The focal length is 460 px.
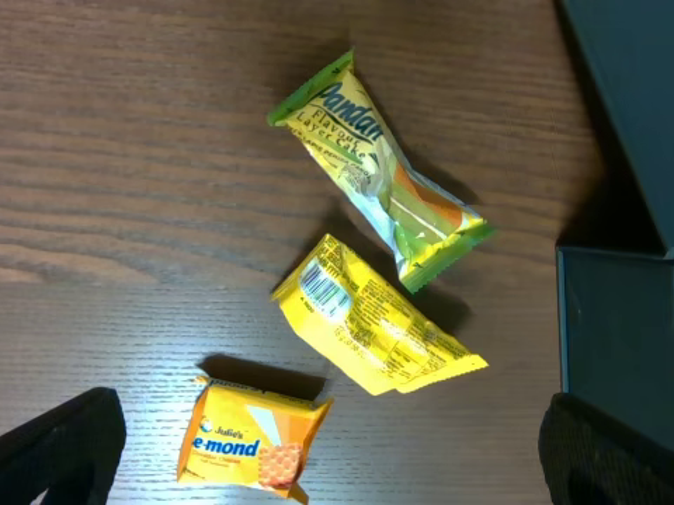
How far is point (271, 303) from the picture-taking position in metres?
0.254

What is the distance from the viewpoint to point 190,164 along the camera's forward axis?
0.790ft

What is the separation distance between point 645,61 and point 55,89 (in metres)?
0.301

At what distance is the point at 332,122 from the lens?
21.9 cm

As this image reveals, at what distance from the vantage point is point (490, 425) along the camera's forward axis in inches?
10.97

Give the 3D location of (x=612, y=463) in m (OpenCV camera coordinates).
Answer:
(0.044, 0.034, 0.073)

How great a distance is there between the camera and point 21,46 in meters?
0.225

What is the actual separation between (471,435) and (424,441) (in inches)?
1.15

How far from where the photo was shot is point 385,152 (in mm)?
218

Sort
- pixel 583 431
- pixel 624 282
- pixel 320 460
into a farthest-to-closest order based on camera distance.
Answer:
pixel 320 460 → pixel 624 282 → pixel 583 431

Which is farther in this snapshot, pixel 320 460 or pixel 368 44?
pixel 320 460

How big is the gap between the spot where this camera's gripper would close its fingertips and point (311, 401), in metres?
0.166

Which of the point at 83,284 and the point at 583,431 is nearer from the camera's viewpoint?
the point at 583,431

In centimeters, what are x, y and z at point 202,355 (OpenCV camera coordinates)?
(-7.5, 5.7, 25.2)

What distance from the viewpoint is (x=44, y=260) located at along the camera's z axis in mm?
236

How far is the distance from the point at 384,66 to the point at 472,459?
0.779ft

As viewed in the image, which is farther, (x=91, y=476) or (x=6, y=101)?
(x=6, y=101)

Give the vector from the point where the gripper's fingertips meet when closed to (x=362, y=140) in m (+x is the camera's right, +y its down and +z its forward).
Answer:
(0.015, -0.088, 0.125)

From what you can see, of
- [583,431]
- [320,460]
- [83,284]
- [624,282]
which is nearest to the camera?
[583,431]

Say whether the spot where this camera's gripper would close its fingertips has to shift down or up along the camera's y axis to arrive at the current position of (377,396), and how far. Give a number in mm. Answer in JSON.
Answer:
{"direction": "down", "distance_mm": 50}

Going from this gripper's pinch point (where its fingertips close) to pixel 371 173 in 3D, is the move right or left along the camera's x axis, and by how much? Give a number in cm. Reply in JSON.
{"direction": "right", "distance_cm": 2.0}

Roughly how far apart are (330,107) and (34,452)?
188 mm

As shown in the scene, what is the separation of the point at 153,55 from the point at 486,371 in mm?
256

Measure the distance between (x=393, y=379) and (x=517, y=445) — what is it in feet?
0.355

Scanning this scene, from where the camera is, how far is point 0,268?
23.4 cm

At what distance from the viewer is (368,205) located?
0.235 m

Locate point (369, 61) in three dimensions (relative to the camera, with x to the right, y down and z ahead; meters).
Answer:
(0.018, -0.104, 0.247)
